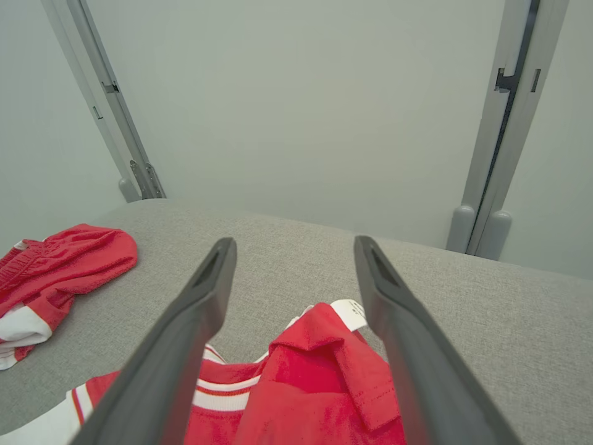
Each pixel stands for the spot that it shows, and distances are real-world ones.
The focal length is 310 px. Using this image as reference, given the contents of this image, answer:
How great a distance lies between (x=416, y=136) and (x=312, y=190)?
10.96 inches

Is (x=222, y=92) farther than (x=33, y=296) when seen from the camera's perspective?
Yes

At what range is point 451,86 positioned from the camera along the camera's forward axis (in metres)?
0.536

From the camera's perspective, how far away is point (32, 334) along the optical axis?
28.2 centimetres

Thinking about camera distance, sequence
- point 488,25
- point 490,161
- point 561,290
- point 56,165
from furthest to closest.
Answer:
1. point 56,165
2. point 490,161
3. point 488,25
4. point 561,290

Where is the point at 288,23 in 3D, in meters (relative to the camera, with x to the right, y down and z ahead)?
(-0.016, -0.392, 0.591)

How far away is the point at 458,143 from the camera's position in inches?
22.95

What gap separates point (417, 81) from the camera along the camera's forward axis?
1.816 feet

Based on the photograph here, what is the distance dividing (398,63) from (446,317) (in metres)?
0.465

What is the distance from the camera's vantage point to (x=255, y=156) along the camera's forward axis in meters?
0.811

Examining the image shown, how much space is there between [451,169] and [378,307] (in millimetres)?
616

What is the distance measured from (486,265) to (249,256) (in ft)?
0.900

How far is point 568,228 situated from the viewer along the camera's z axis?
57.9 cm

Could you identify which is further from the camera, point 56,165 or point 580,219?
point 56,165

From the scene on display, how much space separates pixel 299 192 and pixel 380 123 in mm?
279

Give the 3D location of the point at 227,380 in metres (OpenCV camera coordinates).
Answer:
(-0.052, 0.119, 0.225)

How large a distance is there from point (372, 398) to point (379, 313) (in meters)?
0.103

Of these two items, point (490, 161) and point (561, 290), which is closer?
point (561, 290)

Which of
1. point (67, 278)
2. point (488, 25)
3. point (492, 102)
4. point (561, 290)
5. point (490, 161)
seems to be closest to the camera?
point (561, 290)

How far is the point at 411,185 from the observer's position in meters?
0.669

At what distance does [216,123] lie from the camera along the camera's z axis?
804mm

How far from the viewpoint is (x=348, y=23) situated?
0.550 meters

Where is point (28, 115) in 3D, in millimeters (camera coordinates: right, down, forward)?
(-630, -252, 667)
